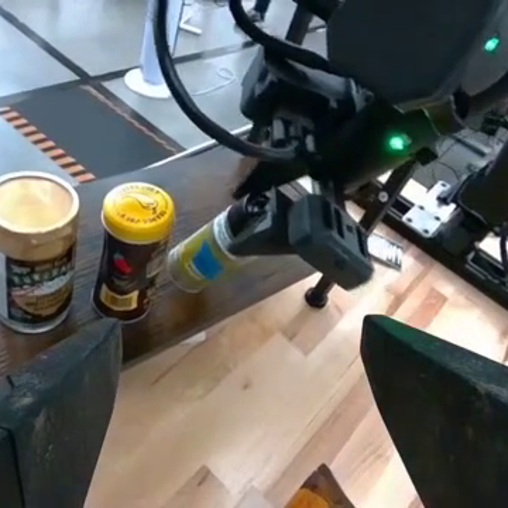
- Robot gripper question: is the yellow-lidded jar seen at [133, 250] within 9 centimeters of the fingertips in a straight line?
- No.
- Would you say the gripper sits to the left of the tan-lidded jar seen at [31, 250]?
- No.
